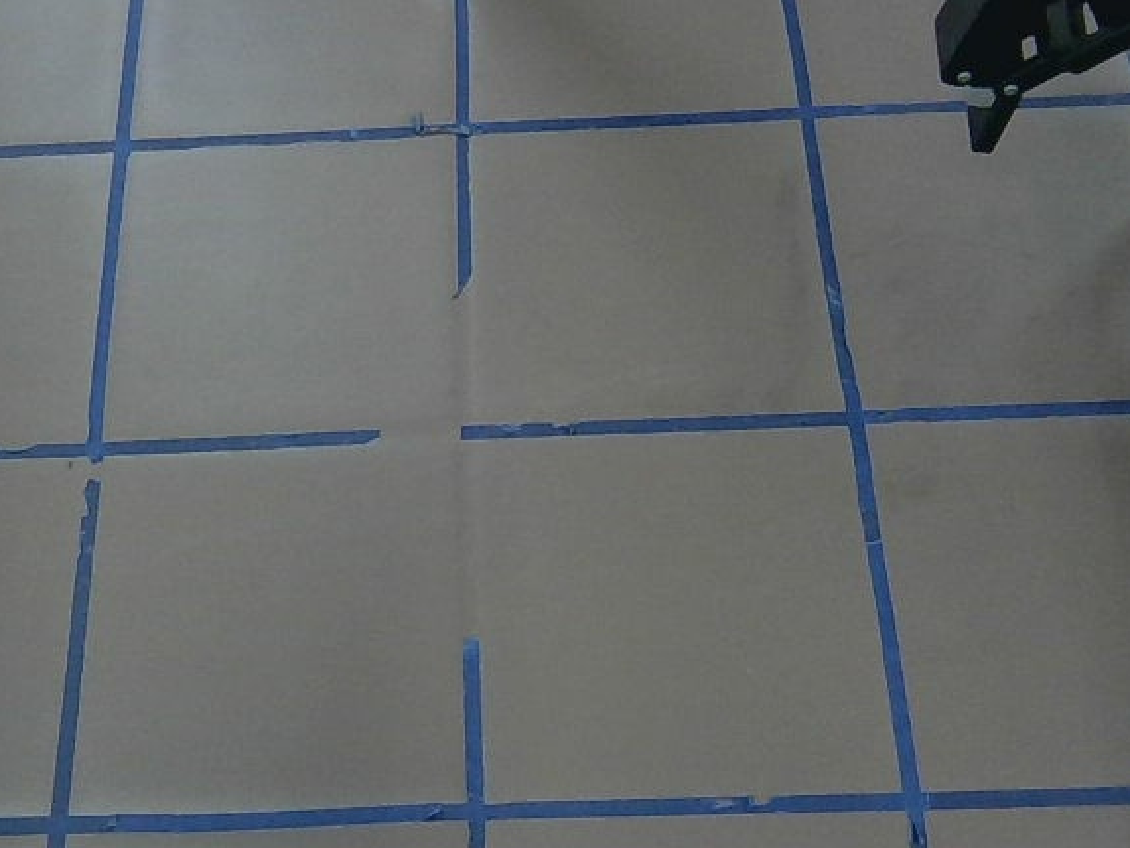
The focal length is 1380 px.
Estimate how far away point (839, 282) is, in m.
0.913
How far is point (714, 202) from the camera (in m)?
0.947
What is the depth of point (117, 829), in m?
0.794
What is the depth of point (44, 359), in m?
0.923
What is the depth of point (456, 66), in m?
1.002
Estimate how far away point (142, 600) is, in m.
0.851
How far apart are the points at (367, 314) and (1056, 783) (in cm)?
50.5
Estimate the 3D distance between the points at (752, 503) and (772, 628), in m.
0.080
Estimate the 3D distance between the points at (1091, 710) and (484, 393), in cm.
40.7
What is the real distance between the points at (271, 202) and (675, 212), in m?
0.280
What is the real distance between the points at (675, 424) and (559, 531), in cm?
10.3
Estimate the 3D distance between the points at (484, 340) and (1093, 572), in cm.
40.0
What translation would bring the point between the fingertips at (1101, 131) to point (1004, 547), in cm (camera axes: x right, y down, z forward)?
8.3, 18.2, 29.3
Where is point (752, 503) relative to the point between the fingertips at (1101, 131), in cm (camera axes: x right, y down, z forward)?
-6.3, 15.7, 32.0
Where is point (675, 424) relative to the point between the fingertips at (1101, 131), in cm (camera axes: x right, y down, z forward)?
-10.8, 10.7, 33.7
